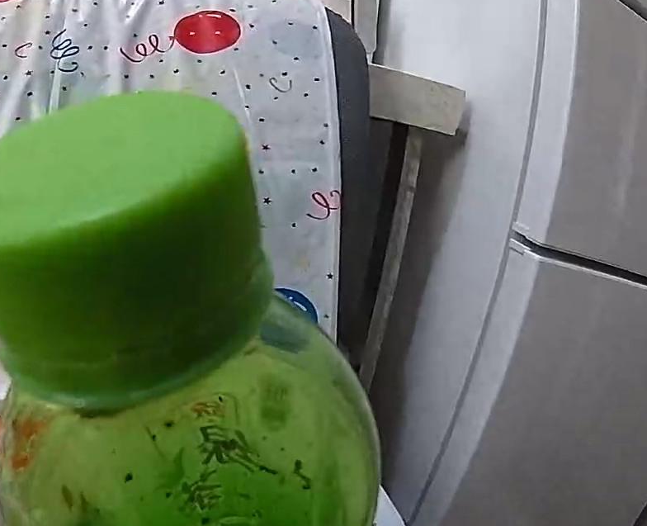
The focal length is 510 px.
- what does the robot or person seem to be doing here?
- it looks like they're handling or reaching for the bottle, though no gripper is visible to confirm it.
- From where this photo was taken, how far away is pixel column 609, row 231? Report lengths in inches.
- 17.4 inches from the camera.
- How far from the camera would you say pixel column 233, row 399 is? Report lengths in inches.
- Approximately 2.6 inches.
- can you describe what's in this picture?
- a see-through bottle with a green cap is right up close to the camera, with worn markings on its side. behind it there's a white sheet printed with balloons, squiggles and little dots, next to something dark grey and a pale wooden piece. a light grey two-door appliance that looks like a fridge stands on the right.
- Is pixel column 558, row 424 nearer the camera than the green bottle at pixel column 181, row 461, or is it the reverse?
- The green bottle at pixel column 181, row 461, by the look of it.
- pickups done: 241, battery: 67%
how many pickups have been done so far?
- 241 pickups have been done.
